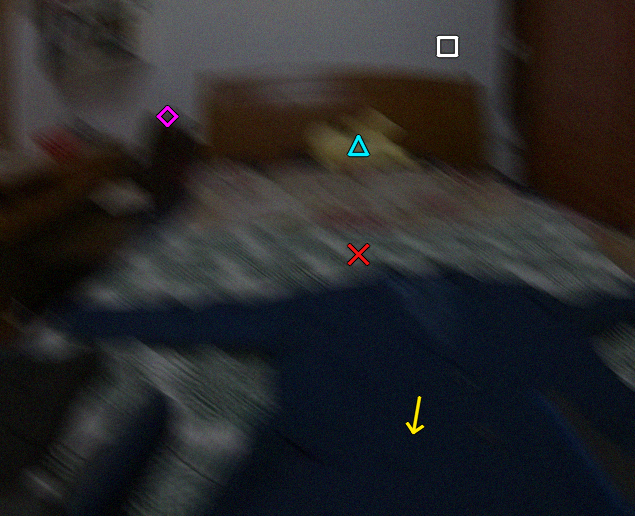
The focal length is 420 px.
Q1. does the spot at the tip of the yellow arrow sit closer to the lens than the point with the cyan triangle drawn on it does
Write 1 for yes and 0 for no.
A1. 1

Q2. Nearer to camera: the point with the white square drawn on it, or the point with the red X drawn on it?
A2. point with the red X drawn on it

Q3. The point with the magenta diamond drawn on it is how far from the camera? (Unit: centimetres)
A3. 211.0

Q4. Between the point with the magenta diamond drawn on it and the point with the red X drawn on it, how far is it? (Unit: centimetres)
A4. 165.1

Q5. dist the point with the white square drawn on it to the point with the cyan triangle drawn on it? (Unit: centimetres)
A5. 83.0

